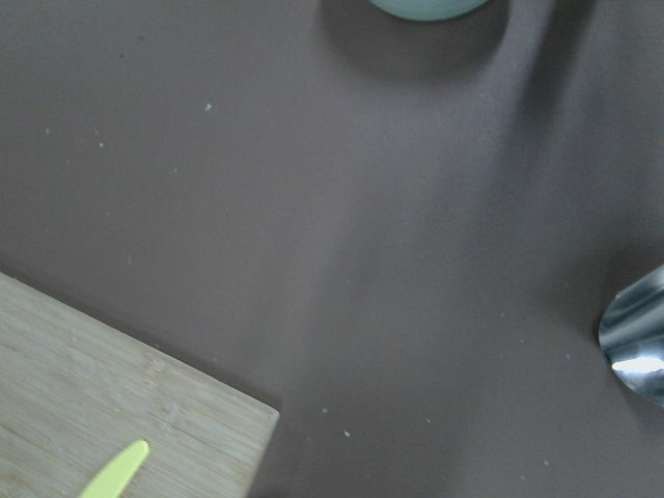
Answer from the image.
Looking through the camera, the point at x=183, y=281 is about 341 mm away.
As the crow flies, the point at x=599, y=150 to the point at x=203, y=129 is 274 mm.
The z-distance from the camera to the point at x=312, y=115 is 345 mm.
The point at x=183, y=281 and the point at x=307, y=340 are 100 mm apart.
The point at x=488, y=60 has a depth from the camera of 330 mm.
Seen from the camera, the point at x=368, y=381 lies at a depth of 308 mm.
